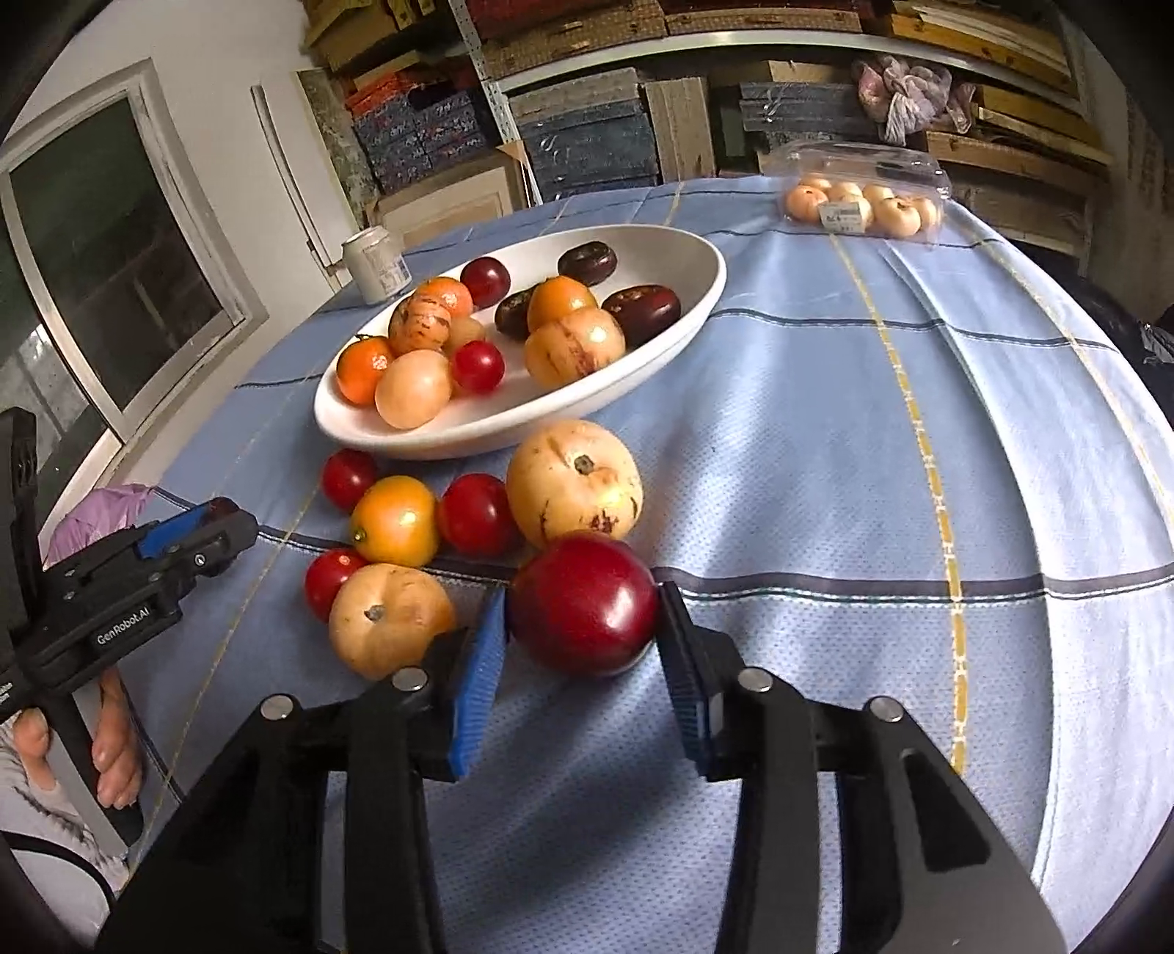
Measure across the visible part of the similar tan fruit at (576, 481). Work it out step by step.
Physical size ≈ 4.3 cm
Opposite edges: (506, 489), (638, 475)
Size in pixels = √((638 - 506)² + (489 - 475)²) = 133 px
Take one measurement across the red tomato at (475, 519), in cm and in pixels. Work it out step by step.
Physical size ≈ 3.1 cm
Opposite edges: (462, 476), (487, 557)
Size in pixels = √((487 - 462)² + (557 - 476)²) = 85 px
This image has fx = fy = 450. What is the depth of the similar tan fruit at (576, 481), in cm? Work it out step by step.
Depth = focal length × physical size / size in pixels = 450 × 4.3 / 133 = 14.5 cm
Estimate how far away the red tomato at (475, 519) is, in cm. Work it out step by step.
Depth = focal length × physical size / size in pixels = 450 × 3.1 / 85 = 16.4 cm
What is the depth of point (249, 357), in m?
1.084
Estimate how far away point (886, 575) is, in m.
0.118
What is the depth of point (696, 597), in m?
0.135
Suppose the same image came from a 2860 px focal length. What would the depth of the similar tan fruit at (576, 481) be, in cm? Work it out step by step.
Depth = focal length × physical size / size in pixels = 2860 × 4.3 / 133 = 92.5 cm
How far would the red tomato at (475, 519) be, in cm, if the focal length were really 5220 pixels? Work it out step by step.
Depth = focal length × physical size / size in pixels = 5220 × 3.1 / 85 = 190.4 cm
